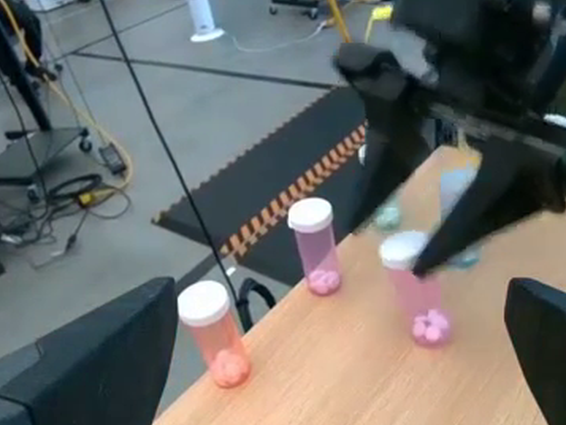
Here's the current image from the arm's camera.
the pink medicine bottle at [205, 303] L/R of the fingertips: left
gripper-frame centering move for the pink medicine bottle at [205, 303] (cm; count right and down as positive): (-5.5, 7.5)
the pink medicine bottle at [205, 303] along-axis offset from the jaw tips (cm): 13.5
